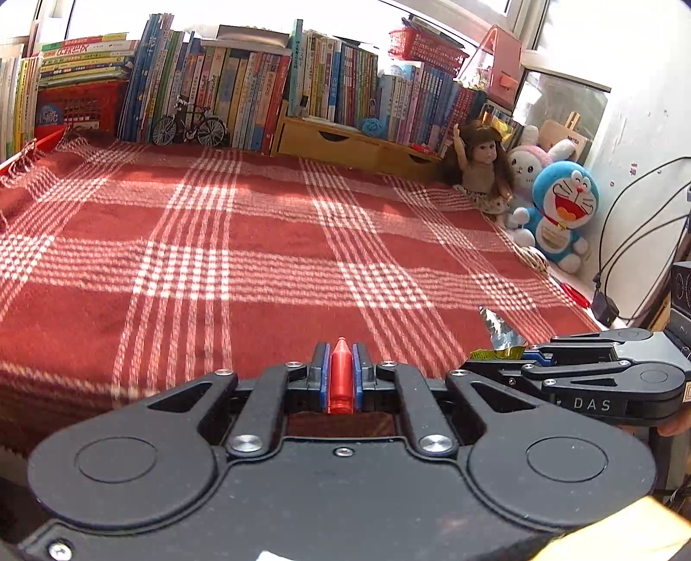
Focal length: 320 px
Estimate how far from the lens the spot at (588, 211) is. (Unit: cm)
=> 56.4
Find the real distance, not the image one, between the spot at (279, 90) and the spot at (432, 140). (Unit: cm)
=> 43.4
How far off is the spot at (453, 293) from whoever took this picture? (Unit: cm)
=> 37.6
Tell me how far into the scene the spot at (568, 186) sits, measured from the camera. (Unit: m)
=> 0.555
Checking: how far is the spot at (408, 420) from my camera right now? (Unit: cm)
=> 6.8
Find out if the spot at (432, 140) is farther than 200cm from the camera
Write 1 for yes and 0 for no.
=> 0
